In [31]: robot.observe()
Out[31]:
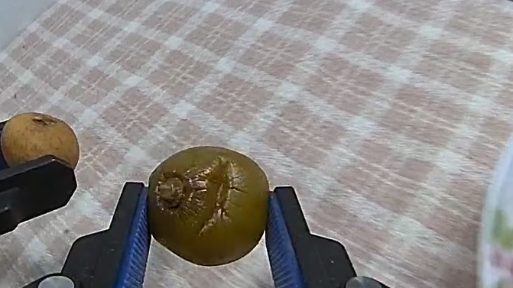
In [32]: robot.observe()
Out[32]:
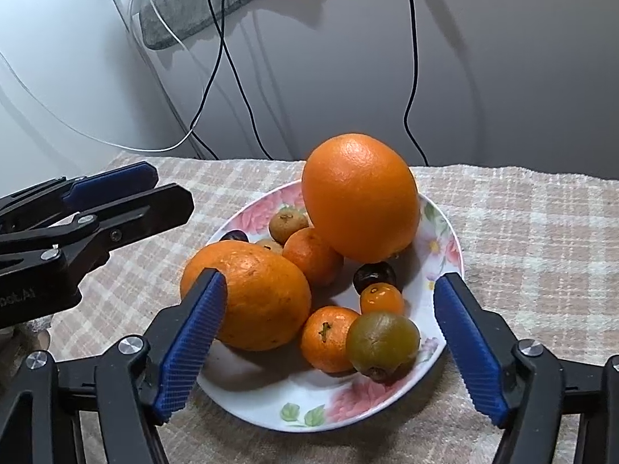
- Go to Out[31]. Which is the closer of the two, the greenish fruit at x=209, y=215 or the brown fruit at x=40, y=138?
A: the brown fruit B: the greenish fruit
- B
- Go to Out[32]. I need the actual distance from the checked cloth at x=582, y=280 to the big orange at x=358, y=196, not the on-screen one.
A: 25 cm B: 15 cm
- B
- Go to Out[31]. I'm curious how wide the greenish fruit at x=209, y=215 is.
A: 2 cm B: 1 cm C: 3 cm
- C
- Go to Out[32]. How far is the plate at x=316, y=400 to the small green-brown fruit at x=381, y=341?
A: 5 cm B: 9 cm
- A
